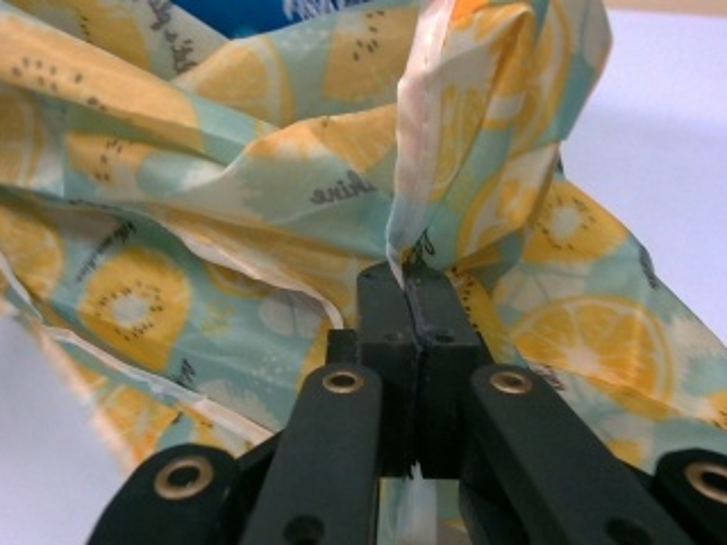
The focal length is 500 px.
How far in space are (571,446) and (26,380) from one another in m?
0.237

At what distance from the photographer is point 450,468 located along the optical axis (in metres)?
0.081

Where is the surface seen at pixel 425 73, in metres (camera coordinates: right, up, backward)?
(0.011, 0.034, -0.086)

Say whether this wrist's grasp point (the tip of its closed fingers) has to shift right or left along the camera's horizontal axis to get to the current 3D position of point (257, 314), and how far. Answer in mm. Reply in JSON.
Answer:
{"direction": "left", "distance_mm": 42}

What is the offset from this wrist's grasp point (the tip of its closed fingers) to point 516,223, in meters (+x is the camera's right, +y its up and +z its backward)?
(0.034, 0.019, -0.019)

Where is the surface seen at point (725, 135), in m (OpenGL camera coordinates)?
(0.189, 0.072, -0.259)

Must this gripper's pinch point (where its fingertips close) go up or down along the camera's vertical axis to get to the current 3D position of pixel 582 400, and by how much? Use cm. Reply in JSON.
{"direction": "down", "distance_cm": 3.3}

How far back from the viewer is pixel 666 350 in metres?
0.158

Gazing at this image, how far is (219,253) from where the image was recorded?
0.142m

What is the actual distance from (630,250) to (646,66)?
19.1cm

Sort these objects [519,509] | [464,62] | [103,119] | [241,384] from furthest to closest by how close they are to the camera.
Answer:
1. [241,384]
2. [103,119]
3. [464,62]
4. [519,509]

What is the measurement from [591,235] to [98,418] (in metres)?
0.201

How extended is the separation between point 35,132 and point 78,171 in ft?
0.073

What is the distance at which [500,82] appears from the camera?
93mm

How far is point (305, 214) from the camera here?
0.120m

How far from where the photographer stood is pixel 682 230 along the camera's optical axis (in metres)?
0.224

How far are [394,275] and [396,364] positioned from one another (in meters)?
0.033

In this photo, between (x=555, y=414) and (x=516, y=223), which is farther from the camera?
(x=516, y=223)

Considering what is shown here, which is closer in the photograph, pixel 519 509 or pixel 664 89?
pixel 519 509

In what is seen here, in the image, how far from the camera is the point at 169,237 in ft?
0.556

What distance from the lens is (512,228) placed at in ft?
0.432

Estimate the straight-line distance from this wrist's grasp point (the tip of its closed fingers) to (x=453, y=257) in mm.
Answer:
19

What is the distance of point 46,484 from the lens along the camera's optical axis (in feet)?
0.607

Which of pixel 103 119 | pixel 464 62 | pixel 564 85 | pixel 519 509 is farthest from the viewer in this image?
pixel 103 119

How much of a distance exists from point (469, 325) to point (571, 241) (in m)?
0.115

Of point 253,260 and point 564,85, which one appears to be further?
point 253,260

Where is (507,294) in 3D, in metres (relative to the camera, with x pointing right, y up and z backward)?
(0.050, -0.008, -0.173)
